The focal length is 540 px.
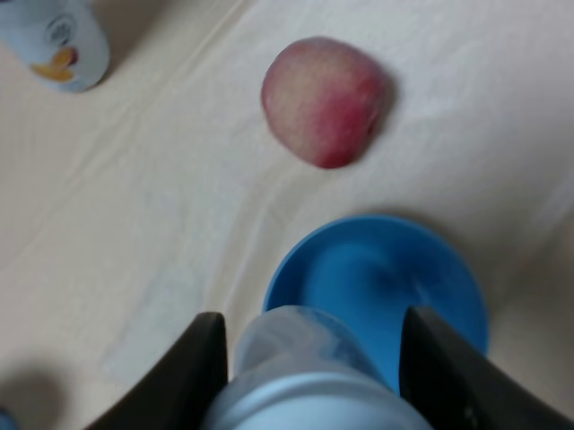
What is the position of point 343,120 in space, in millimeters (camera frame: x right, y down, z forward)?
(26, -50, 279)

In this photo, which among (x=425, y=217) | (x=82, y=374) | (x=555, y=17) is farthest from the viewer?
(x=555, y=17)

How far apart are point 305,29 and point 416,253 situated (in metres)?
0.159

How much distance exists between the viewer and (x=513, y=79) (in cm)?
34.6

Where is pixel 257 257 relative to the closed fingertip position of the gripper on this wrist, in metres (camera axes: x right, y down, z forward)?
(-0.024, -0.007, 0.198)

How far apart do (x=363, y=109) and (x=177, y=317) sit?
15.6 cm

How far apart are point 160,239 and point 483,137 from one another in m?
0.207

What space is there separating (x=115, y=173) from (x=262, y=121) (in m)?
0.094

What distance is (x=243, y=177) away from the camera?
32.9 centimetres

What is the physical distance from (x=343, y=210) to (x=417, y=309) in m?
0.212

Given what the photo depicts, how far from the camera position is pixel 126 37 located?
1.119 ft

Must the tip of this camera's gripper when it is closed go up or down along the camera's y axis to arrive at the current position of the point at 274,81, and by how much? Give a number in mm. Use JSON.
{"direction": "up", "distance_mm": 103}

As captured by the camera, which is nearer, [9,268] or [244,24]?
[9,268]

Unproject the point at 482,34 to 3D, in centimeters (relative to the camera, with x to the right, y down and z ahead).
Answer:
(12.2, -11.7, 35.0)

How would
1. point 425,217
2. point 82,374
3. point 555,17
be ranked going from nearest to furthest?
point 82,374, point 425,217, point 555,17

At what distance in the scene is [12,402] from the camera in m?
0.301

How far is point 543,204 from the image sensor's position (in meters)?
0.333

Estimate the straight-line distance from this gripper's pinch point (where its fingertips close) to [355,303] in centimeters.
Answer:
19.8

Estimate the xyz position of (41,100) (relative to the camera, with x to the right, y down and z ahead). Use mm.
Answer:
(-151, -71, 331)

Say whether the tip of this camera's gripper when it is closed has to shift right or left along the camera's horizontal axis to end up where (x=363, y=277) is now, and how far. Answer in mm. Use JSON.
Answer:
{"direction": "right", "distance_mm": 39}

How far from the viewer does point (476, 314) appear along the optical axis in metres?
0.273

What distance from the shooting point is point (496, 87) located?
1.131ft

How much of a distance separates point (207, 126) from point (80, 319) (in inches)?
5.29

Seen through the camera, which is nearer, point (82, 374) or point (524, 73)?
point (82, 374)

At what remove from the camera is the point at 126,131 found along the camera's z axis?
1.085ft

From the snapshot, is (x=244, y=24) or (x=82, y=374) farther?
(x=244, y=24)

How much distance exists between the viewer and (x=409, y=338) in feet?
0.370
